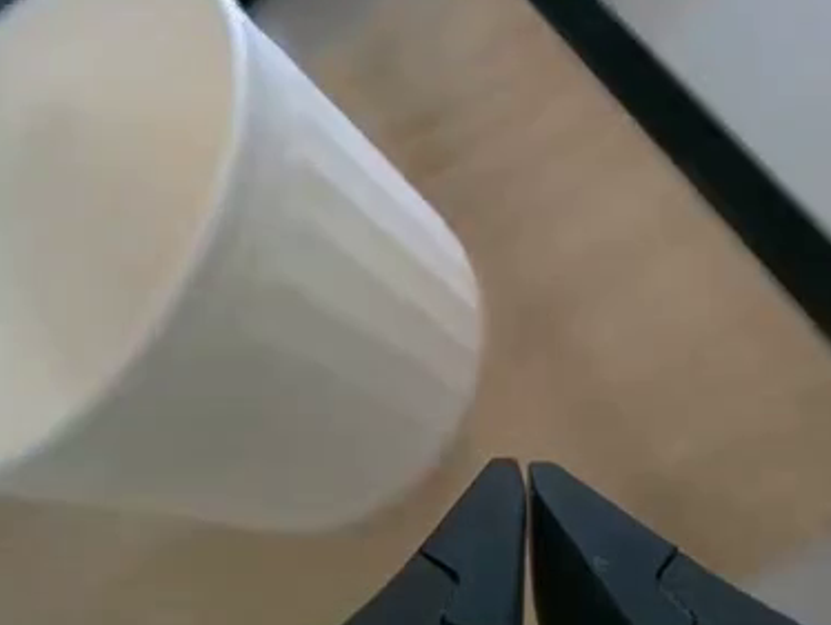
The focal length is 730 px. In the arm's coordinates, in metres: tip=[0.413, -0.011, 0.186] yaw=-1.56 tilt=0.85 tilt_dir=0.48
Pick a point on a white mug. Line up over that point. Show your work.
White mug: pixel (156, 323)
Where the gripper would land: (626, 534)
Gap right in the image ~ -0.034 m
Gap up in the image ~ 0.016 m
Image right, in the arm's axes = (cos(yaw), sin(yaw)) = (cos(-1.56), sin(-1.56)) = (0.011, -1.000)
Image up, in the arm's axes = (-sin(yaw), cos(yaw)) = (1.000, 0.011)
Move = gap right * image right + gap up * image up = -0.034 * (0.011, -1.000) + 0.016 * (1.000, 0.011) = (0.016, 0.034) m
Goal = tip + move = (0.413, -0.011) + (0.016, 0.034) = (0.429, 0.023) m
Distance to move = sqrt(0.016**2 + 0.034**2) = 0.038 m
Lined up before moving (within 0.02 m)? 0.038 >= 0.02, so no
